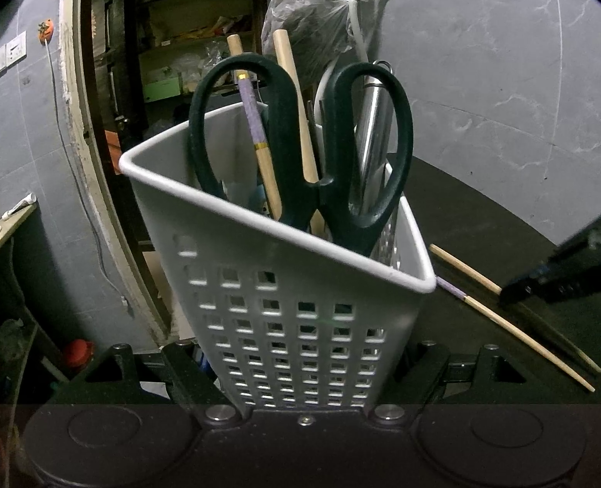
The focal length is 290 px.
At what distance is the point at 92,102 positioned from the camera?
2.065 ft

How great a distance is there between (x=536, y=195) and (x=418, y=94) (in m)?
0.36

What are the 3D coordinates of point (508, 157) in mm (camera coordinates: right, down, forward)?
(349, -153, 378)

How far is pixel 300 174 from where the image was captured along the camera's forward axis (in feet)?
0.32

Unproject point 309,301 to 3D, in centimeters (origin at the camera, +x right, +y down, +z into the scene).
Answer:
(0.2, 1.5, 7.3)

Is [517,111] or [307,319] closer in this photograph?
[307,319]

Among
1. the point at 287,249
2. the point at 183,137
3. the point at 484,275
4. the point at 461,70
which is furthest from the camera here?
the point at 461,70

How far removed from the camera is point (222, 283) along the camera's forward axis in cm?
7.5

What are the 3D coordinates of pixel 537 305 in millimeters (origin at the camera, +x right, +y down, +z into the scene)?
(252, 62, 225)

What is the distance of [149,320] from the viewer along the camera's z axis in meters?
1.00

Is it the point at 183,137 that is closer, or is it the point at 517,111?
the point at 183,137

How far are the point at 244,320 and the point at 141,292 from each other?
1029mm

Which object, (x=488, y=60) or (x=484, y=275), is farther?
(x=488, y=60)

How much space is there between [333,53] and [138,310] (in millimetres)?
1060

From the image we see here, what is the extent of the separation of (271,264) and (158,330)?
46.27 inches

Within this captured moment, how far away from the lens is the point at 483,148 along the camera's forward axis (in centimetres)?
42.9

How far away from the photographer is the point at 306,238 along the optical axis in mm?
62

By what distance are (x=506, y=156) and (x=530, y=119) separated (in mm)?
85

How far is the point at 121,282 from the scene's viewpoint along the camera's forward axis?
2.854 ft

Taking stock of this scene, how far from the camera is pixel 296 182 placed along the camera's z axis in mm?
98

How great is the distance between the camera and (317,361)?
0.292 ft

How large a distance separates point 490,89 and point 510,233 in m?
0.26

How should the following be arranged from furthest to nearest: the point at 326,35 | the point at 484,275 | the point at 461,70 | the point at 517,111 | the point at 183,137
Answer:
the point at 326,35
the point at 461,70
the point at 517,111
the point at 484,275
the point at 183,137
